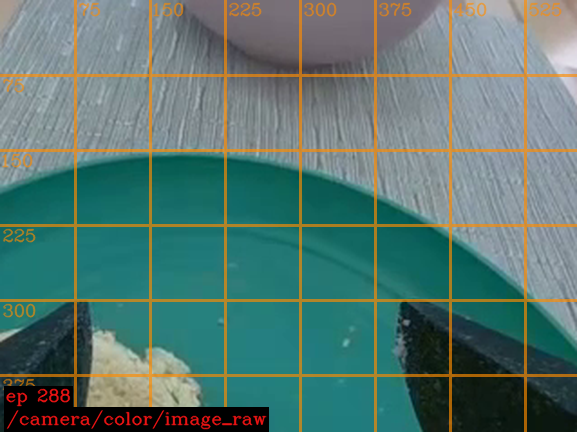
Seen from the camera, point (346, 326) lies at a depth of 22.9 cm.
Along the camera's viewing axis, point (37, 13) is 34.5 cm out.
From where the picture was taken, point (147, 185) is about 22.5 cm away.
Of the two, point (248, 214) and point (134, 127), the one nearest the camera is point (248, 214).
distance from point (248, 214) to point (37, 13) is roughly 21.5 cm
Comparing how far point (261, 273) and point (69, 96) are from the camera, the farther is point (69, 96).
